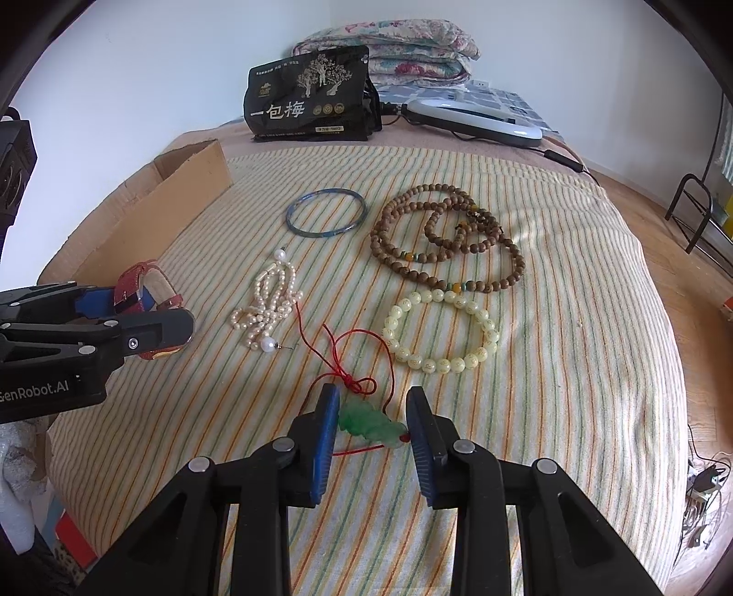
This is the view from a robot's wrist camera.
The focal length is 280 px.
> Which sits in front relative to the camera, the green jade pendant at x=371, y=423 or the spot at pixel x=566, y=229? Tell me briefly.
Looks like the green jade pendant at x=371, y=423.
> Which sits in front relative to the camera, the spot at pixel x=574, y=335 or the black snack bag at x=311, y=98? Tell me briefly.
Looks like the spot at pixel x=574, y=335.
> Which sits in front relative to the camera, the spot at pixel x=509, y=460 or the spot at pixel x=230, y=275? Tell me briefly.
Looks like the spot at pixel x=509, y=460.
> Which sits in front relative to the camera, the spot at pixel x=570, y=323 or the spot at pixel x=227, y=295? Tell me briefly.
Looks like the spot at pixel x=570, y=323.
